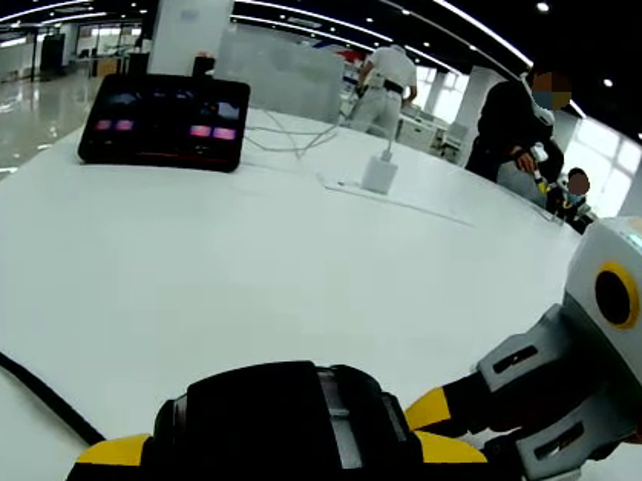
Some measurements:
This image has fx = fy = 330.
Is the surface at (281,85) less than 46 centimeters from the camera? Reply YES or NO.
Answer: NO.
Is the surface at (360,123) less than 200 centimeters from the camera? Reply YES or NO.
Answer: NO.
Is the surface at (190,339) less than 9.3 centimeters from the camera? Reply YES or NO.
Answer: NO.
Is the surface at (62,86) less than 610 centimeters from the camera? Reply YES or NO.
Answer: YES.
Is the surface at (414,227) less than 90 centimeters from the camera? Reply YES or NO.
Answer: YES.
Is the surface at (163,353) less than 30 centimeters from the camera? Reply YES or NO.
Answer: YES.
